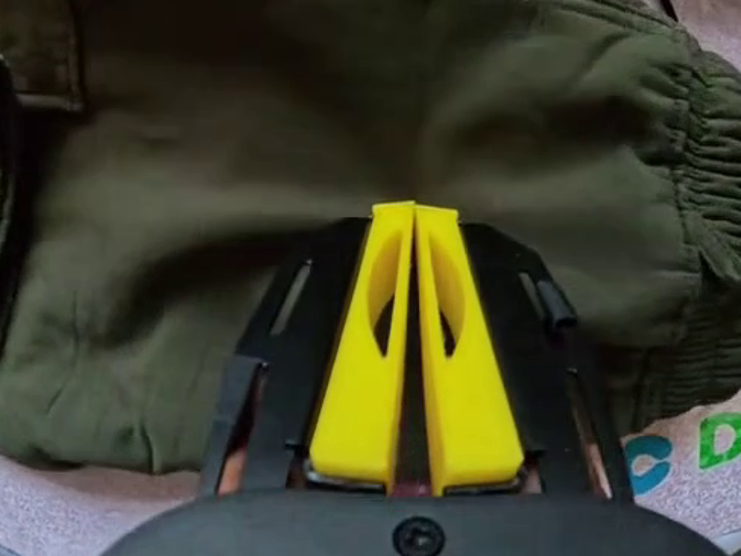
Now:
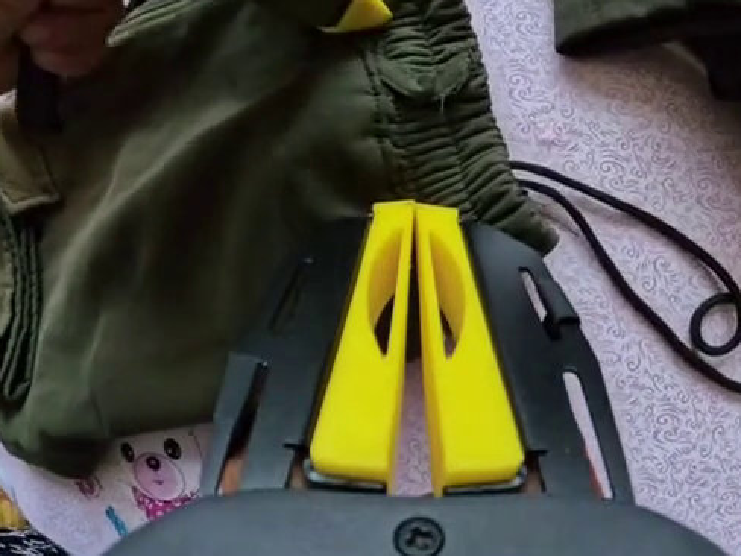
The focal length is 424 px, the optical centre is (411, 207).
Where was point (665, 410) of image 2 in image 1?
hidden
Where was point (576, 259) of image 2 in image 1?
out of view
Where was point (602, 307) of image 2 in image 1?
hidden
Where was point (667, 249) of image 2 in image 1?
out of view
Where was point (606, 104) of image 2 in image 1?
out of view
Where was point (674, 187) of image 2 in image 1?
out of view
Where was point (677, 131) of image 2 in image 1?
out of view
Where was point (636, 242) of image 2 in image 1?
out of view
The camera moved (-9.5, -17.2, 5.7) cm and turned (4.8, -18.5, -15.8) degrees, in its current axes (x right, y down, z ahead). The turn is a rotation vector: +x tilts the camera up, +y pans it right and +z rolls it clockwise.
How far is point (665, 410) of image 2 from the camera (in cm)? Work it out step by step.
Match in image 1: hidden, so can't triangulate
Estimated depth ~ 19.7 cm
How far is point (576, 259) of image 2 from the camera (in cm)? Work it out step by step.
Match in image 1: out of view, so can't triangulate
Estimated depth ~ 22.2 cm
